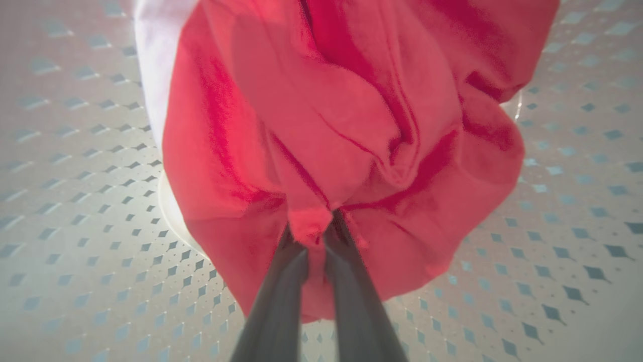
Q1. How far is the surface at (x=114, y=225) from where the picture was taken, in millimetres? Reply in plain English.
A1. Its depth is about 144 millimeters.

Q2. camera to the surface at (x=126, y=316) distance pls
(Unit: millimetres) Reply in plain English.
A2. That's 141 millimeters.

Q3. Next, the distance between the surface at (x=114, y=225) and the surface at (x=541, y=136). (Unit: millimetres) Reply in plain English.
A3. That's roughly 257 millimeters.

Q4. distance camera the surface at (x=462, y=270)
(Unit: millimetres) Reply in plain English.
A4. 158 millimeters from the camera.

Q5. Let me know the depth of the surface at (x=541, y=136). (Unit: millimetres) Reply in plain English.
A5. It's about 137 millimeters away.

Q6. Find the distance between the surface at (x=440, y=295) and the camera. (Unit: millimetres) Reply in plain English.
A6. Depth: 164 millimeters.

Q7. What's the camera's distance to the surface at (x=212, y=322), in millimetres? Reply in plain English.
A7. The surface at (x=212, y=322) sits about 174 millimeters away.

